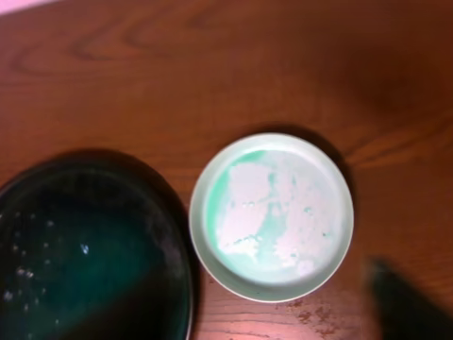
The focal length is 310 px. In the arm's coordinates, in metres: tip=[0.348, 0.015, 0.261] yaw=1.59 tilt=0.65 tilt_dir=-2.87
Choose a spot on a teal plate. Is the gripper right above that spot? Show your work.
Teal plate: pixel (79, 274)
Going straight down, the gripper lands at: (311, 244)
Gap right in the image ~ -0.306 m
Gap up in the image ~ -0.044 m
Image right, in the arm's axes = (cos(yaw), sin(yaw)) = (cos(1.59), sin(1.59)) = (-0.019, 1.000)
Image up, in the arm's axes = (-sin(yaw), cos(yaw)) = (-1.000, -0.019)
Move = gap right * image right + gap up * image up = -0.306 * (-0.019, 1.000) + (-0.044) * (-1.000, -0.019) = (0.050, -0.305) m
Target = tip + move = (0.348, 0.015) + (0.050, -0.305) = (0.398, -0.290) m
Distance to move = sqrt(0.050**2 + (-0.305)**2) = 0.309 m
Lined up (within 0.02 m)? 0.309 >= 0.02, so no
